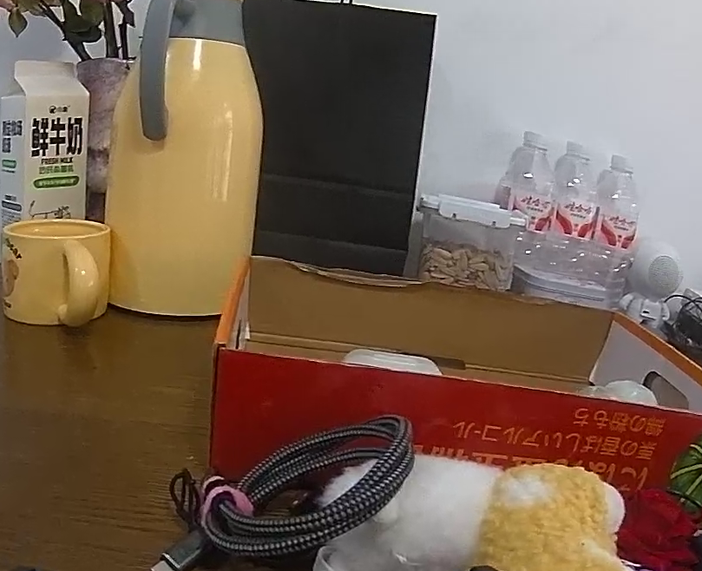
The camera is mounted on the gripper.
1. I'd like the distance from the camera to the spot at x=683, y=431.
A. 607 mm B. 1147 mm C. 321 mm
C
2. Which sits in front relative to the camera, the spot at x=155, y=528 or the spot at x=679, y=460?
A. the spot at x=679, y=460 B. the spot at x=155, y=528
B
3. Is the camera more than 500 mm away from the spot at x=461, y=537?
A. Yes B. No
B
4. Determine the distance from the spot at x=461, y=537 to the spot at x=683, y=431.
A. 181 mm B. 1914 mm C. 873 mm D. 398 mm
A
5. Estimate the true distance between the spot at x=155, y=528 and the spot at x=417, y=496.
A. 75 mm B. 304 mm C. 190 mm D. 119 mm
D
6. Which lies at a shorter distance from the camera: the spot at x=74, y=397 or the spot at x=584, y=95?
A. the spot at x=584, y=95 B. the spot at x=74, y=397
B
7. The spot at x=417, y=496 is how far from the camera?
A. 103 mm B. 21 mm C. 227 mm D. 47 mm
C
